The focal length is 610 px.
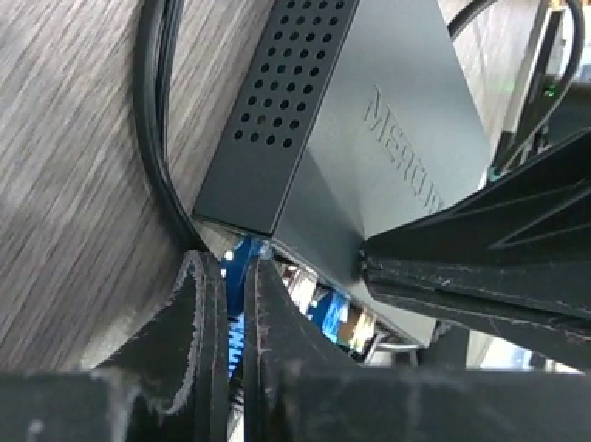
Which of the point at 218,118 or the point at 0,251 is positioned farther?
the point at 218,118

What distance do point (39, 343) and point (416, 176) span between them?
0.471 ft

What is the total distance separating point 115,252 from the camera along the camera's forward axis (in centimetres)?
13.1

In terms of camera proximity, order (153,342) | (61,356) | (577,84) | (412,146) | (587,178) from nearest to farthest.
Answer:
(153,342)
(61,356)
(587,178)
(412,146)
(577,84)

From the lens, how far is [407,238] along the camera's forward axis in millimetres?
180

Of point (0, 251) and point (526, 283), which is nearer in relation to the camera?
point (0, 251)

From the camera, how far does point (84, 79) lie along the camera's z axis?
0.374 ft

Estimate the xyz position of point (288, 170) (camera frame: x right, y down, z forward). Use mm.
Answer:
(-2, -12, 145)

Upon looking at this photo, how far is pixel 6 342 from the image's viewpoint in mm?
110

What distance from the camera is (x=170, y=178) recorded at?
14.3 centimetres

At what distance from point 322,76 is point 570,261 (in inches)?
2.83

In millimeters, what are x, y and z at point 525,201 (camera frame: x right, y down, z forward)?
(66, -6, 181)

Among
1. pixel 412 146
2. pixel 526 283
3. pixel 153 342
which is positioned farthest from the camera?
pixel 412 146

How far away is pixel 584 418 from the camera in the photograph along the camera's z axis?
3.4 cm

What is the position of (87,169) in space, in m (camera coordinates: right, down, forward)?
(-0.042, -0.010, 0.119)

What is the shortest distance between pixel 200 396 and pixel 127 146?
0.243 feet

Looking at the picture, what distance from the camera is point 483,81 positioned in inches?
15.57

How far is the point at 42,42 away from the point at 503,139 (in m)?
0.432

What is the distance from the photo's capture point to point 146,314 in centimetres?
14.4

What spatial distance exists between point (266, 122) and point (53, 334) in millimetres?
71

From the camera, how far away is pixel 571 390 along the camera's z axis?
0.116ft

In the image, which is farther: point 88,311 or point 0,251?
point 88,311

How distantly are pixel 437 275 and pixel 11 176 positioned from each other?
110 millimetres
